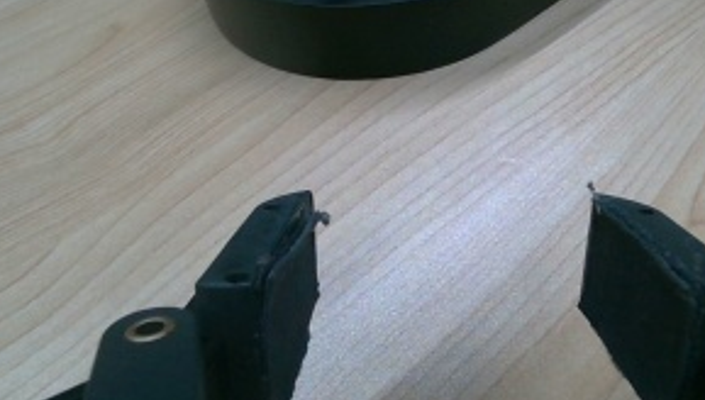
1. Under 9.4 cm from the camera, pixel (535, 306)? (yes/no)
No.
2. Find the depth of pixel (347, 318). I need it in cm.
About 14.2 cm.
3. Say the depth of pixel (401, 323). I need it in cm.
About 13.9 cm.
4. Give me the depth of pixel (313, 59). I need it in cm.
About 19.2 cm.
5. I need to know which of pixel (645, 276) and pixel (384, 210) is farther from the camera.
Pixel (384, 210).
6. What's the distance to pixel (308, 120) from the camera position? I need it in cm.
About 18.7 cm.
